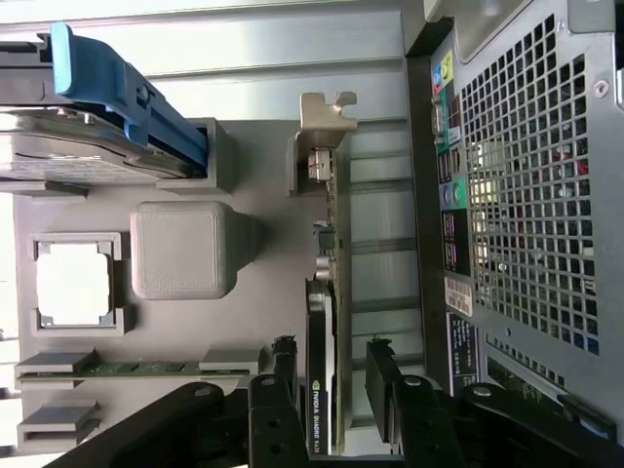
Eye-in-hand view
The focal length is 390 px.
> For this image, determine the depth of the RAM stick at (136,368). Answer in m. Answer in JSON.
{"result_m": 0.239}
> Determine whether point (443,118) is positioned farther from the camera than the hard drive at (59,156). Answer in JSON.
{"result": true}
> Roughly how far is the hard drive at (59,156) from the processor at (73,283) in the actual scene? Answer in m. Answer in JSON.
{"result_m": 0.117}
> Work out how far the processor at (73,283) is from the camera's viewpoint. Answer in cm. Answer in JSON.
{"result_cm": 23.3}
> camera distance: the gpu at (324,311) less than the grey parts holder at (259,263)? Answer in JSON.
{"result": true}
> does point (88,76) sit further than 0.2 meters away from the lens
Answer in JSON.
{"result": false}
